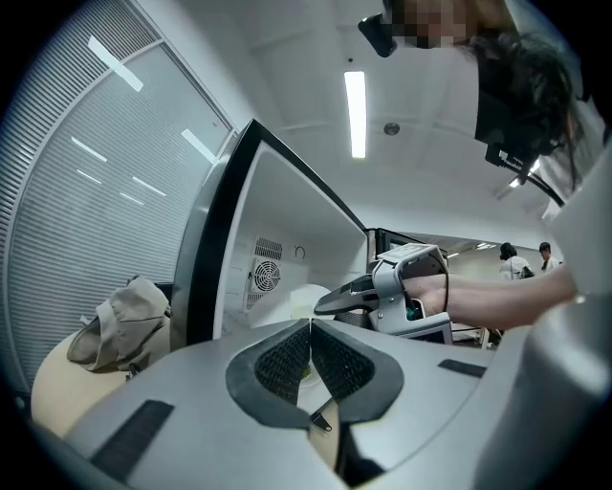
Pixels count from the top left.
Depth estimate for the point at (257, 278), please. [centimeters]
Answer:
approx. 34.9cm
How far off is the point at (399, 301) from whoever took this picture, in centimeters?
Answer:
approx. 12.6cm
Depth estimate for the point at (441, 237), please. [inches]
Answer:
approx. 89.2in
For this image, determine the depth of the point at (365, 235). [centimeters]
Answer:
approx. 41.1cm
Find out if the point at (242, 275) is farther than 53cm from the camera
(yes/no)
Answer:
no
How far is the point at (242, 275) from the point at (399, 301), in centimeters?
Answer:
approx. 32.1cm
